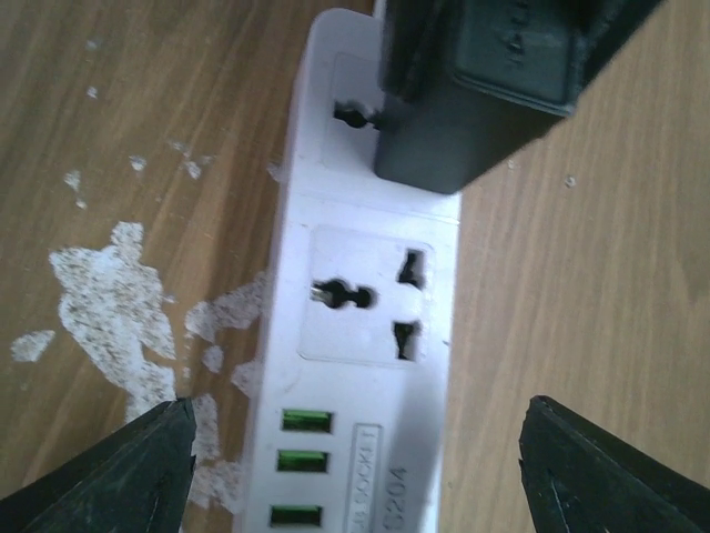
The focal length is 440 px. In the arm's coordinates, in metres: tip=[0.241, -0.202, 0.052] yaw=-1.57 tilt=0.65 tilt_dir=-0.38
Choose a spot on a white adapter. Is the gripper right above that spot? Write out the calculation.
White adapter: pixel (348, 413)
Where the gripper would land: (343, 418)
Error right in the image ~ 0.001 m
Error up in the image ~ 0.001 m
Image right, in the arm's axes = (cos(yaw), sin(yaw)) = (cos(-1.57), sin(-1.57)) = (0.001, -1.000)
Image up, in the arm's axes = (-sin(yaw), cos(yaw)) = (1.000, 0.001)
Move = error right * image right + error up * image up = 0.001 * (0.001, -1.000) + 0.001 * (1.000, 0.001) = (0.001, -0.001) m
New position = tip + move = (0.241, -0.202) + (0.001, -0.001) = (0.242, -0.203) m
Distance to move = sqrt(0.001**2 + (-0.001)**2) = 0.001 m
Lined up (within 0.02 m)? 0.001 < 0.02, so yes
